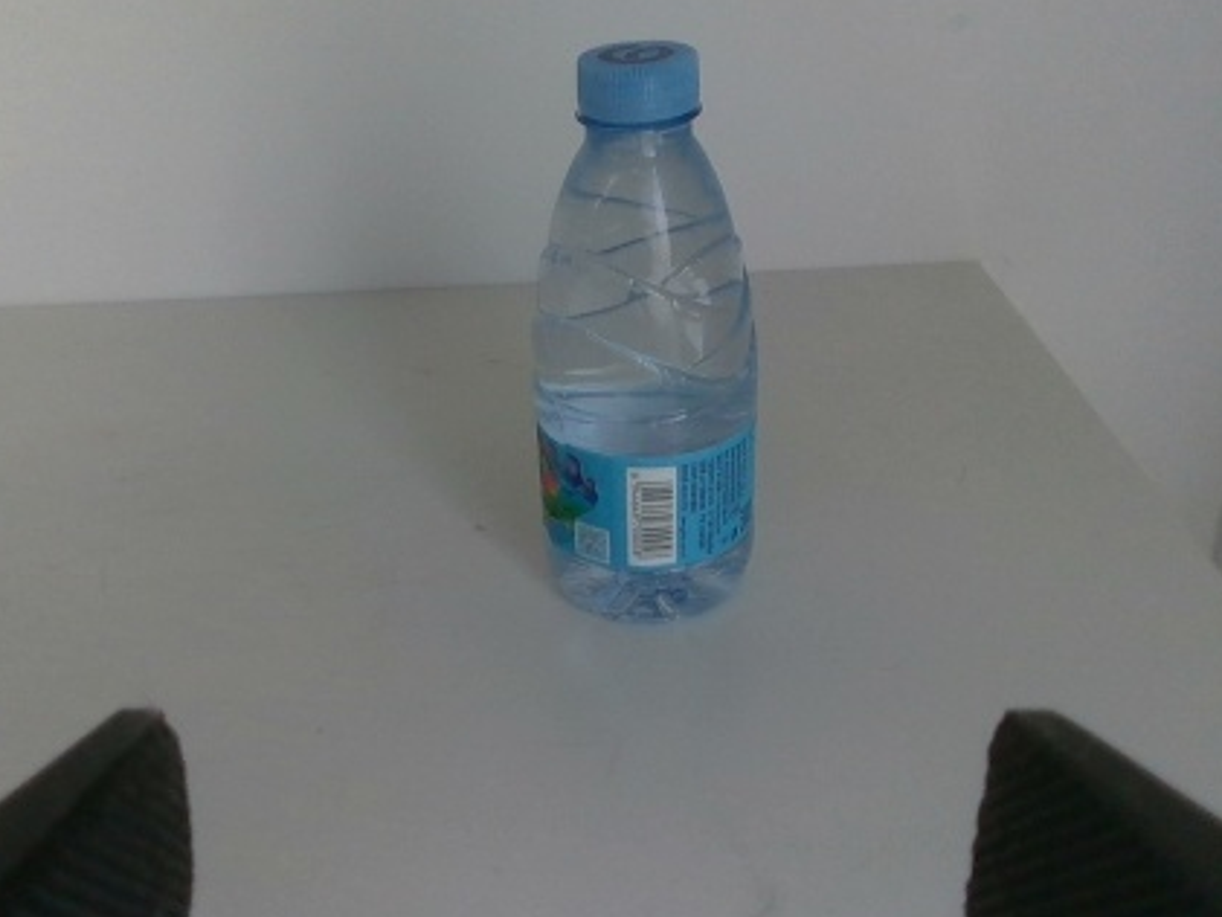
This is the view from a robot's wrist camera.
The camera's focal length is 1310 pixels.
Question: what length is the bottle at pixel (642, 332)
Roughly is fine.
Answer: 17 cm

